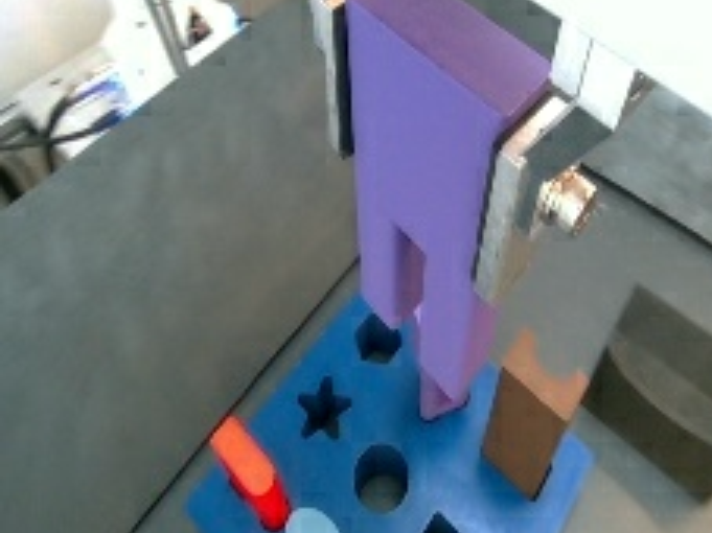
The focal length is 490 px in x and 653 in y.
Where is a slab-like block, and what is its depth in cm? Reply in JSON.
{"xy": [531, 415], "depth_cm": 31.4}
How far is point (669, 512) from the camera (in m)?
0.415
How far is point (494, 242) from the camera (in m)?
0.127
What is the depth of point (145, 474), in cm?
41.4
